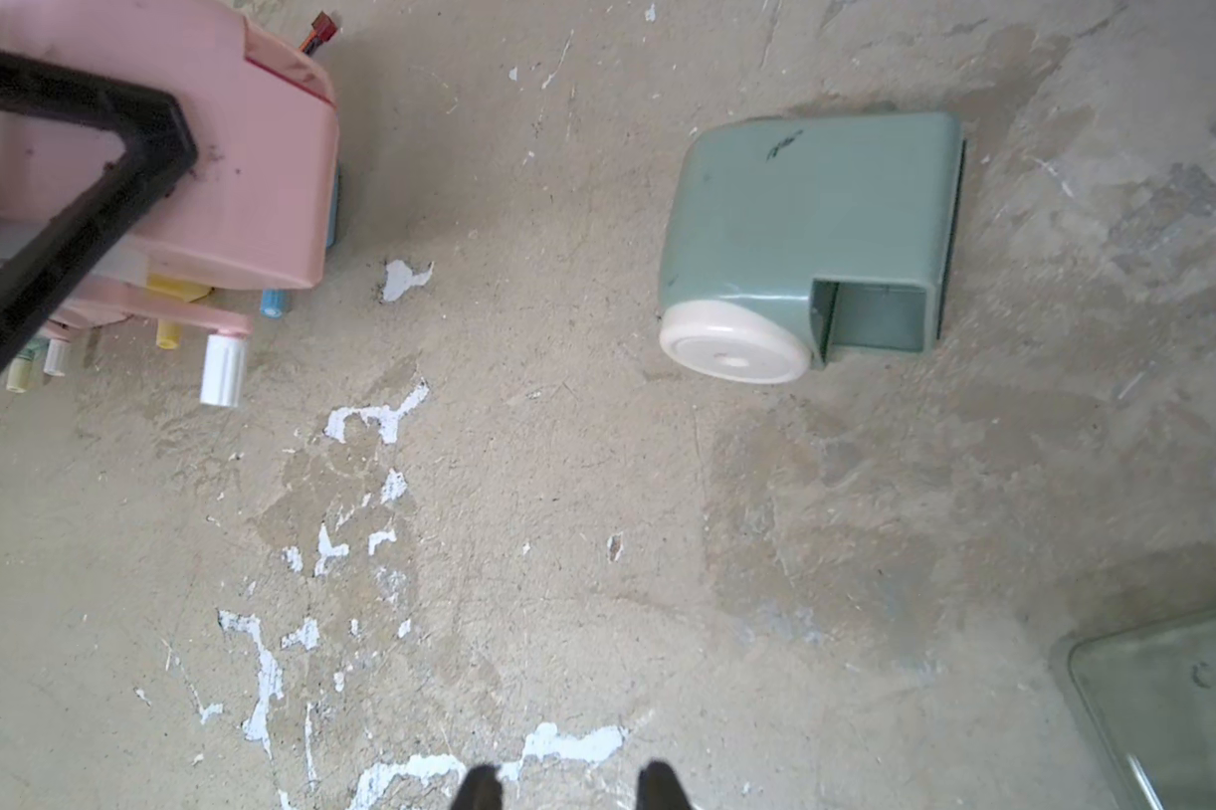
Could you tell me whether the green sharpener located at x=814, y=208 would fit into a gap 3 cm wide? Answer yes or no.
No.
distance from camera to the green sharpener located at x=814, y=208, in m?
0.189
